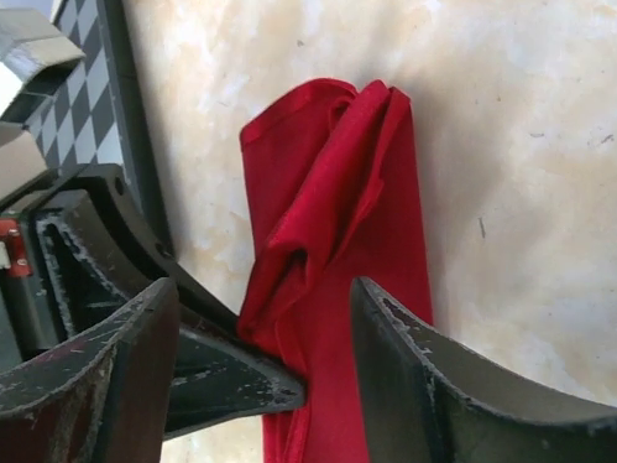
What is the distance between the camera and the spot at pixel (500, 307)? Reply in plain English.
The spot at pixel (500, 307) appears at a camera distance of 17.0 cm.

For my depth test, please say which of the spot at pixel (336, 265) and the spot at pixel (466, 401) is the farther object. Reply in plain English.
Ranking the spot at pixel (336, 265) and the spot at pixel (466, 401) by depth, the farther comes out as the spot at pixel (336, 265).

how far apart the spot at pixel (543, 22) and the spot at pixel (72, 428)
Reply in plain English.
The segment joining the spot at pixel (543, 22) and the spot at pixel (72, 428) has a length of 16.7 cm.

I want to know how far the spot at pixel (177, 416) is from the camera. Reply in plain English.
The depth at the spot at pixel (177, 416) is 20.6 cm.

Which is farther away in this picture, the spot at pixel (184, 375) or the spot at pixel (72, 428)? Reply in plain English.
Of the spot at pixel (184, 375) and the spot at pixel (72, 428), the one with the larger depth is the spot at pixel (184, 375).

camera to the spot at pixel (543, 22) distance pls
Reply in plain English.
Looking through the camera, the spot at pixel (543, 22) is about 16.5 cm away.

